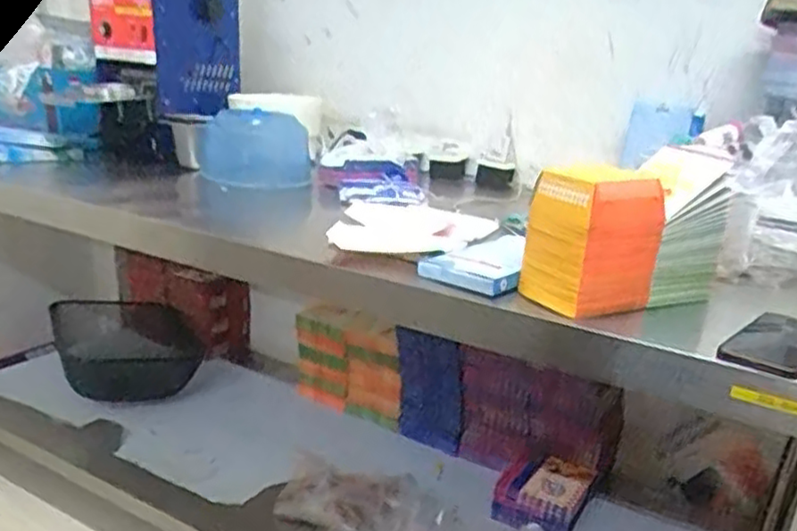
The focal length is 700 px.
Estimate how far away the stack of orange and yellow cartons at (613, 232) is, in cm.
84.0
